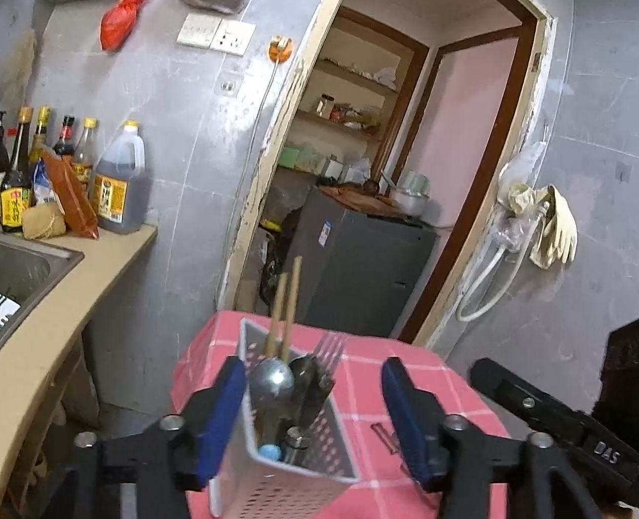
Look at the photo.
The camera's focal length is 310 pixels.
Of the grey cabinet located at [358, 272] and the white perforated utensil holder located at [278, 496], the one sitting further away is the grey cabinet.
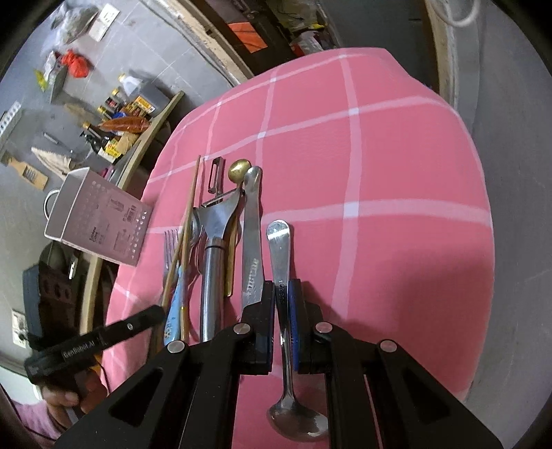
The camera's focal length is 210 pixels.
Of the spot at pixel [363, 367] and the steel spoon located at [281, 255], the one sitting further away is the steel spoon located at [281, 255].
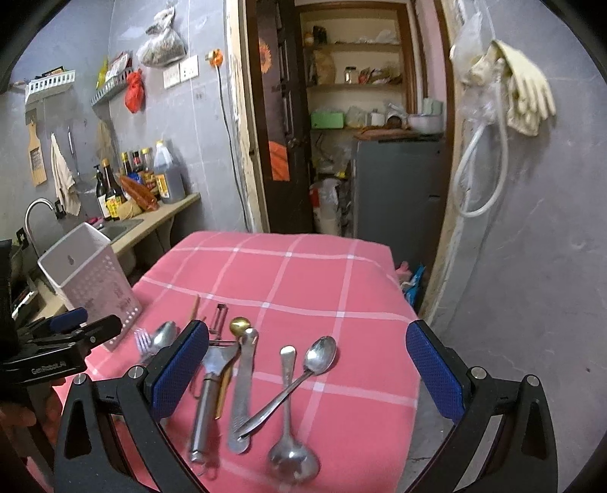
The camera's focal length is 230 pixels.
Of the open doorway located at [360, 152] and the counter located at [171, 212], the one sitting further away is the open doorway.
